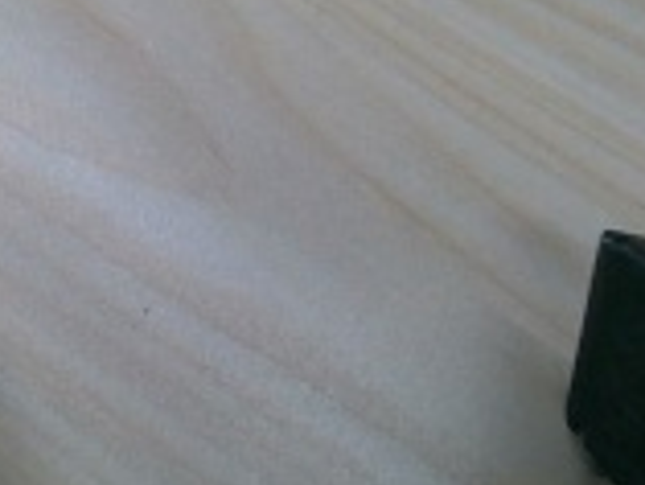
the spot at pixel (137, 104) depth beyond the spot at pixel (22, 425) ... 2.2 centimeters
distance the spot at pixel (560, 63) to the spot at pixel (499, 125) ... 1.5 centimeters
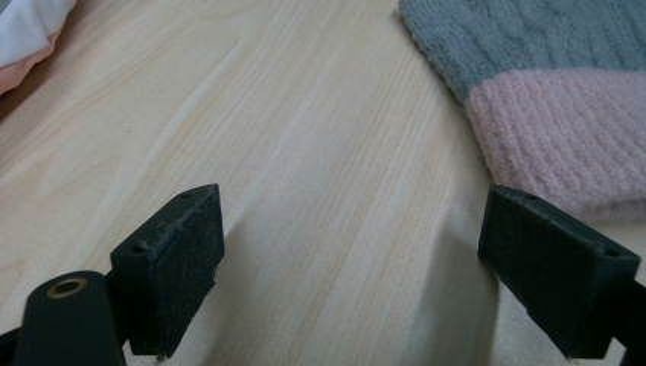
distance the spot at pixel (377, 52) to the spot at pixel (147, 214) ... 11.2 centimeters
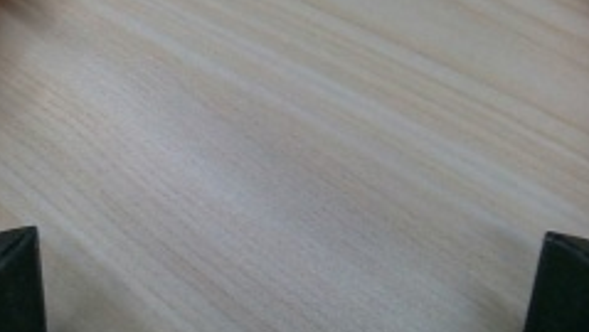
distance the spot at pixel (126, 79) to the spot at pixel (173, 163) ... 2.7 centimeters
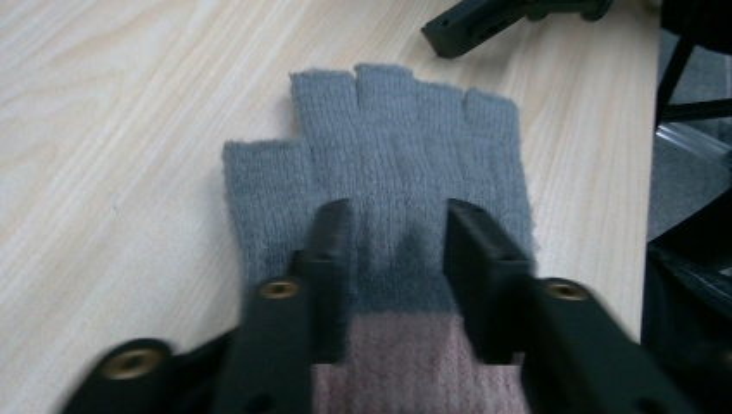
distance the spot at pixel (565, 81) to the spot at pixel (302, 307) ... 20.1 centimeters
